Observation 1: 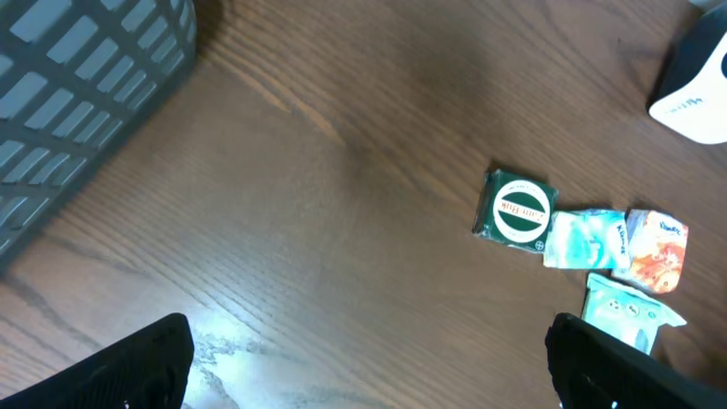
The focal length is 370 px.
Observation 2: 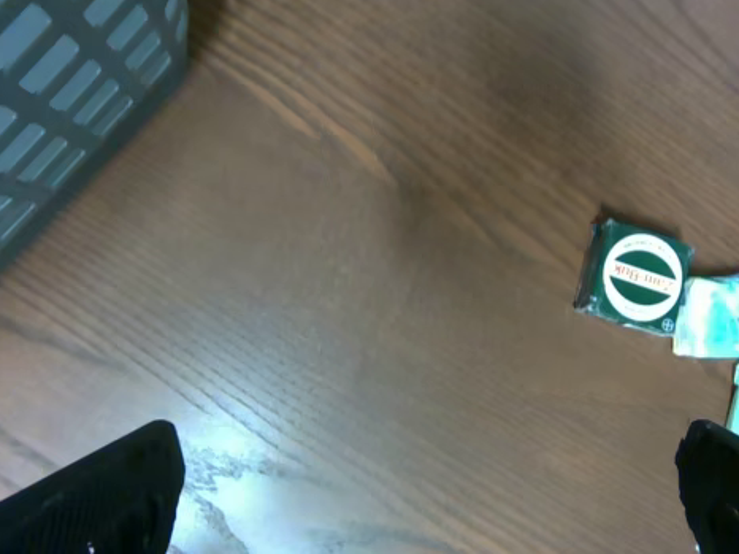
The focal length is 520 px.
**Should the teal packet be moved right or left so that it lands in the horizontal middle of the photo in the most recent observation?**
Left

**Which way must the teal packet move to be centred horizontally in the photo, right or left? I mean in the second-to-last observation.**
Left

